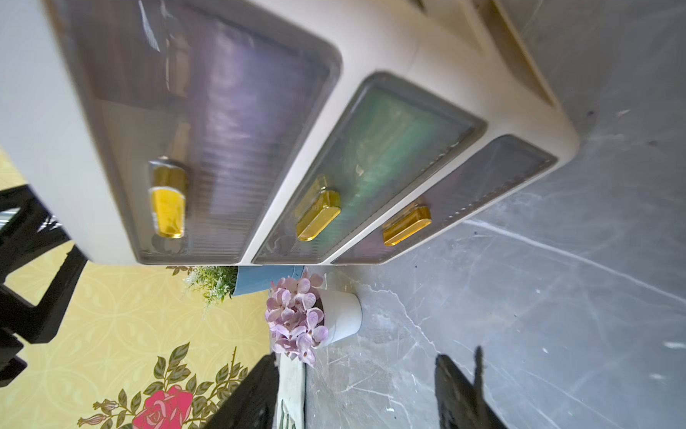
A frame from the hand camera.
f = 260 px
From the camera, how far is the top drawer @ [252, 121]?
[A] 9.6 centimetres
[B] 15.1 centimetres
A

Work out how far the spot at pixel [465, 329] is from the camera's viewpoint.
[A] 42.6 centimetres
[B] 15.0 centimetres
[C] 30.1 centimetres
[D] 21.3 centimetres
D

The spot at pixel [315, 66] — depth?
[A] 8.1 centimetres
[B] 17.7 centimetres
A

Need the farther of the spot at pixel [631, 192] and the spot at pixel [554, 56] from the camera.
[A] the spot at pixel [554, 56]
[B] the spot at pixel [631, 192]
A

